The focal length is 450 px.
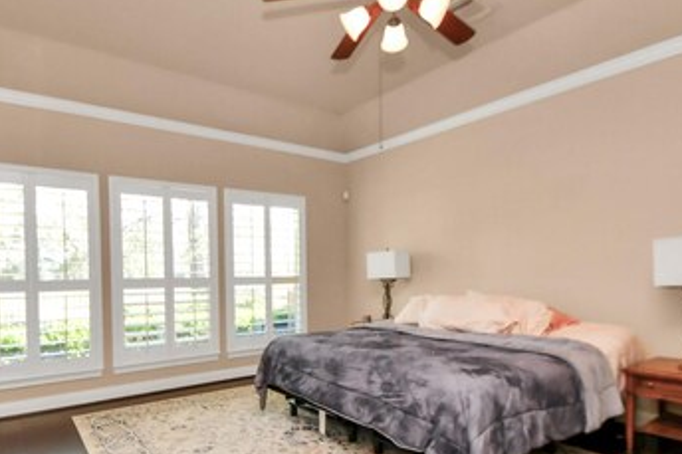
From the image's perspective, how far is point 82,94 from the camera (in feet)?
13.4

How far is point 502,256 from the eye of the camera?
438 cm

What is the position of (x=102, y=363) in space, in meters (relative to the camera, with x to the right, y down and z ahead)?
(-2.27, 1.30, 3.94)

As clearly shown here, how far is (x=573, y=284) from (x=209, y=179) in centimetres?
369

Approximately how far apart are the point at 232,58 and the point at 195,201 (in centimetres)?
147

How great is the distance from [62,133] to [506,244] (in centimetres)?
423

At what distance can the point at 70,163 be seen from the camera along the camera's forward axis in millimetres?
4036

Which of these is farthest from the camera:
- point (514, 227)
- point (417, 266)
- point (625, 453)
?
point (417, 266)

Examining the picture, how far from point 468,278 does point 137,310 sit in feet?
11.0

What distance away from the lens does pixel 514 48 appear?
4.03m

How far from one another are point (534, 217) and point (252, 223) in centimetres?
293

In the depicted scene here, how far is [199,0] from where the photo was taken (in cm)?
335

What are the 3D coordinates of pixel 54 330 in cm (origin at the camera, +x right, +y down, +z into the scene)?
(-256, 93, 373)

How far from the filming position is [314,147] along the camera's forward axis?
5.84 metres

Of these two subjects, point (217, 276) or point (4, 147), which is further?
point (217, 276)

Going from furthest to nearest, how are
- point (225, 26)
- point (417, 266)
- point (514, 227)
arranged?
1. point (417, 266)
2. point (514, 227)
3. point (225, 26)

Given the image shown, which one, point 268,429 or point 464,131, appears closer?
point 268,429

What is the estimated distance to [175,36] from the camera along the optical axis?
375cm

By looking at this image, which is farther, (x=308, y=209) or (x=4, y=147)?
(x=308, y=209)

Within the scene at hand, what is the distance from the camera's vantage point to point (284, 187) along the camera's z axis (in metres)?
5.51

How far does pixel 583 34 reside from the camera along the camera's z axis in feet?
12.2

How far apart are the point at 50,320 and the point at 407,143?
13.5 feet

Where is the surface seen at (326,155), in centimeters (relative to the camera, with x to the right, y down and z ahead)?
(-23, -88, 596)
